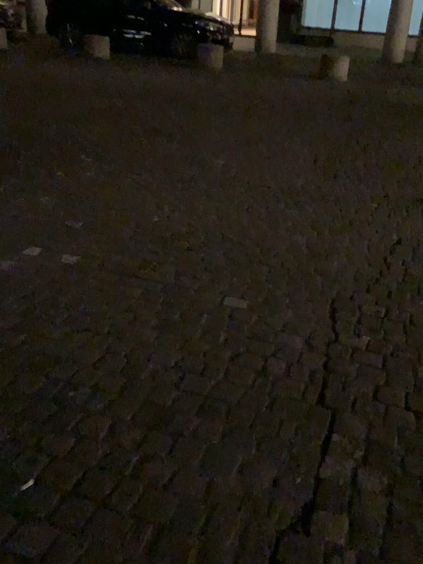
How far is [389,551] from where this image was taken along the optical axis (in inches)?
59.7

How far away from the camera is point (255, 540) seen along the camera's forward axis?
152 cm

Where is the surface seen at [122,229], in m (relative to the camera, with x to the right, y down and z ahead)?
(-0.48, -0.28, 3.36)

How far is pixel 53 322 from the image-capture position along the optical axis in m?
2.40

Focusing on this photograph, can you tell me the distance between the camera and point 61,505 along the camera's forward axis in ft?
5.18

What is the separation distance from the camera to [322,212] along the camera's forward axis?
152 inches

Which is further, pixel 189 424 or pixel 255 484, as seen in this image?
pixel 189 424

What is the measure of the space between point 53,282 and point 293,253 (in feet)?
4.07

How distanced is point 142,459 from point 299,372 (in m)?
0.70

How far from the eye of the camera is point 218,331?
242cm

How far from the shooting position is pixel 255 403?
2.02 metres

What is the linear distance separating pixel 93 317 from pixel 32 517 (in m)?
1.02

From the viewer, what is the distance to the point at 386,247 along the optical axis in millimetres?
3392

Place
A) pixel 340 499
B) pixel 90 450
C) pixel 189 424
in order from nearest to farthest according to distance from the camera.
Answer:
pixel 340 499 → pixel 90 450 → pixel 189 424

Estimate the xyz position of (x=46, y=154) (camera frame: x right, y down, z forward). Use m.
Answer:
(-1.24, -0.96, 4.64)

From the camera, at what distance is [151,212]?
3649 millimetres

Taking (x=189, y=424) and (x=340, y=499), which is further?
(x=189, y=424)

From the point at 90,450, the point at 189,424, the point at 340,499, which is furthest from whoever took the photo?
the point at 189,424

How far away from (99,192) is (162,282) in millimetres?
1356

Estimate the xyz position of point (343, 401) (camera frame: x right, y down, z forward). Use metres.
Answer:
(0.44, 0.40, 2.06)

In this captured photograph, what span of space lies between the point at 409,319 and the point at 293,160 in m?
2.59

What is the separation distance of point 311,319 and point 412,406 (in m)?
0.62
